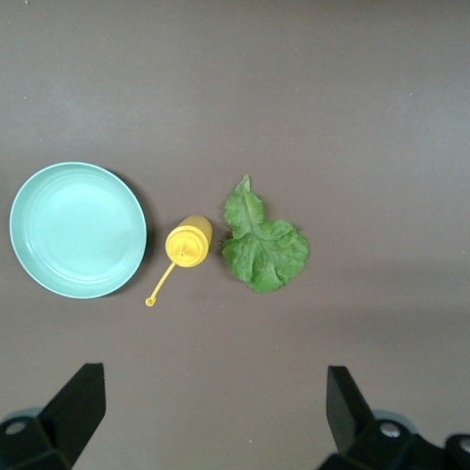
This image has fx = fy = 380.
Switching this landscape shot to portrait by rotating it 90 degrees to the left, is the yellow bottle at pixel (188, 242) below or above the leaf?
Below
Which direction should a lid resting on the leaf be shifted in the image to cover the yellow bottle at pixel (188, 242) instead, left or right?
Left
